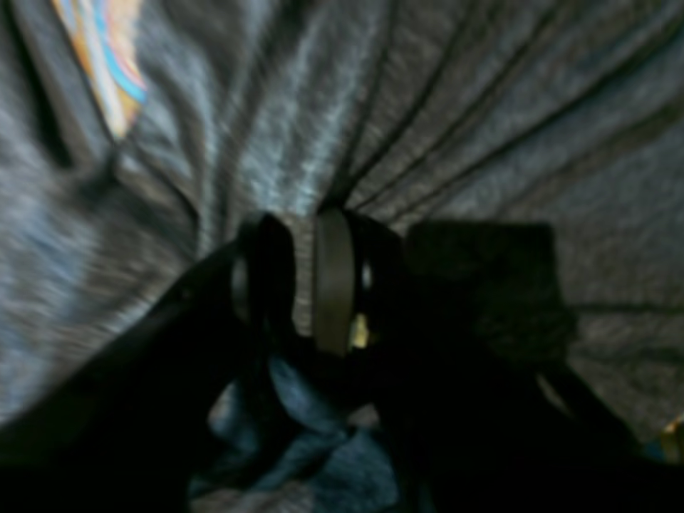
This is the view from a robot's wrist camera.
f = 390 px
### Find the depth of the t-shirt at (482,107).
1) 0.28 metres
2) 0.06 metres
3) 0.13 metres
3

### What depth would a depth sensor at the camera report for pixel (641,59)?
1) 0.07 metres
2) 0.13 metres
2

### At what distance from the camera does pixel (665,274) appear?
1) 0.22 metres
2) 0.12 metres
2

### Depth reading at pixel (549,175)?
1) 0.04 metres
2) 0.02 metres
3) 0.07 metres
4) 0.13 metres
4

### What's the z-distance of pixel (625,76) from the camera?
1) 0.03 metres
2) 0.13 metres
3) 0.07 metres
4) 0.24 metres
2

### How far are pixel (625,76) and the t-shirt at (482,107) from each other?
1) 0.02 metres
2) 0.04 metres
2

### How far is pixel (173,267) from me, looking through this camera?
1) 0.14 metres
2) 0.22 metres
1

